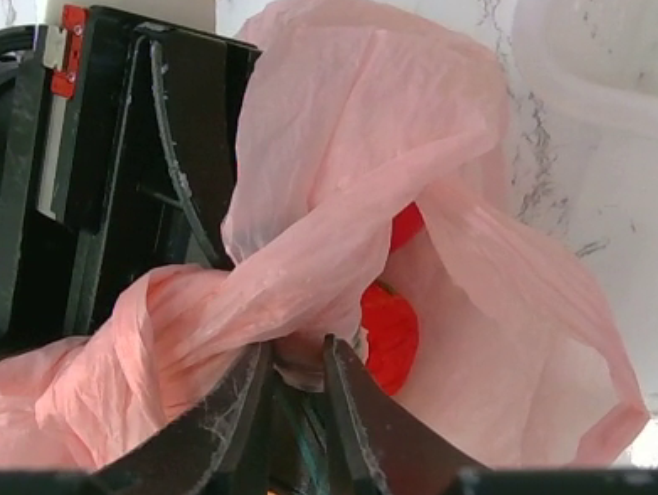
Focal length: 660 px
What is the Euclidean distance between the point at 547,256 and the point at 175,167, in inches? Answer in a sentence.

The segment joining the point at 547,256 and the point at 175,167 has a length of 3.9 inches.

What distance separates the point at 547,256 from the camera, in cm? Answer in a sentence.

Seen from the camera, the point at 547,256 lies at a depth of 17.6 centimeters.

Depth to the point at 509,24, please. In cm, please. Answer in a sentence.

The depth of the point at 509,24 is 37.2 centimeters.

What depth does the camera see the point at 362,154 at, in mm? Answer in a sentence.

Measured from the camera, the point at 362,154 is 156 millimeters away.

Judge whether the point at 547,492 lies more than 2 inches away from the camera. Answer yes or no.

no

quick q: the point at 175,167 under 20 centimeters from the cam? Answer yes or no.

yes

